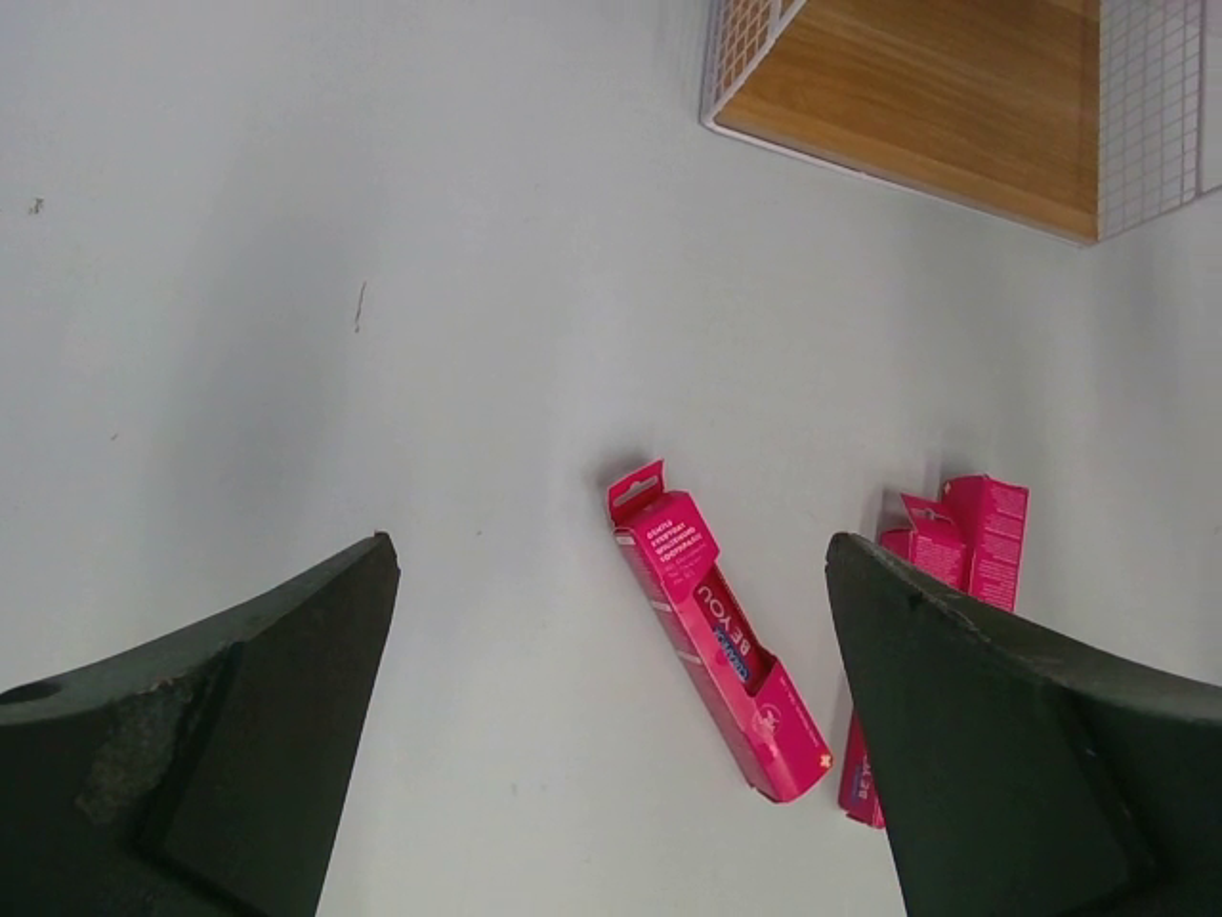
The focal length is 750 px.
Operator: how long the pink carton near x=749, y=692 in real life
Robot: Around 18.0 cm, longest side.
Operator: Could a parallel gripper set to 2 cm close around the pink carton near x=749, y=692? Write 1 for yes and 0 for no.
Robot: 0
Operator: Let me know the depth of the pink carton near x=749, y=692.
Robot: The pink carton near x=749, y=692 sits about 37.2 cm away.
